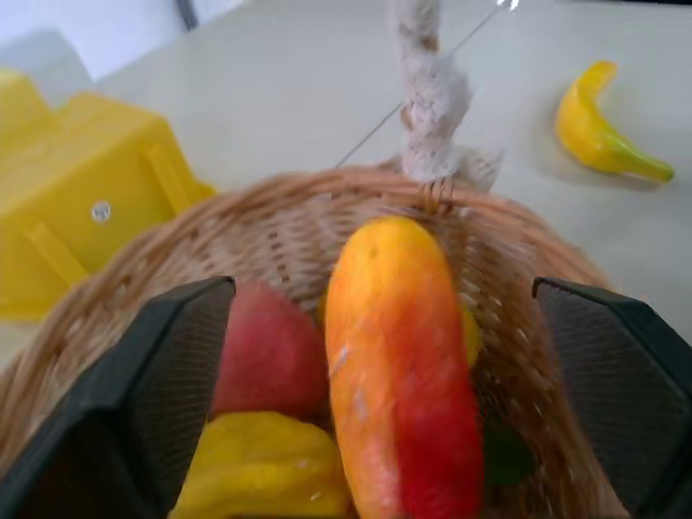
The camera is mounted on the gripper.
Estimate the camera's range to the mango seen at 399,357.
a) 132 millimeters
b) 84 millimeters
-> a
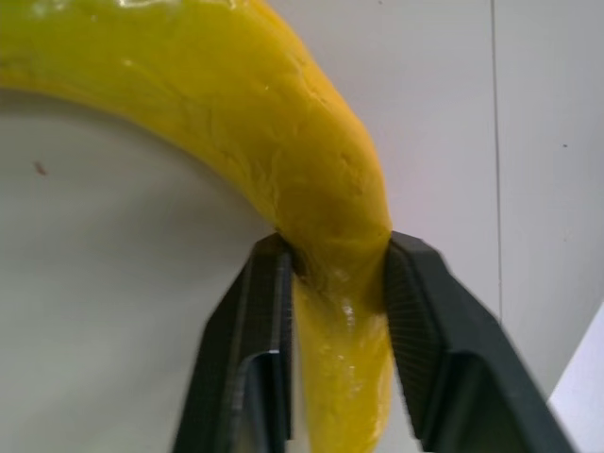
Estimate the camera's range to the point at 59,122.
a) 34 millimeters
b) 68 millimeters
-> b
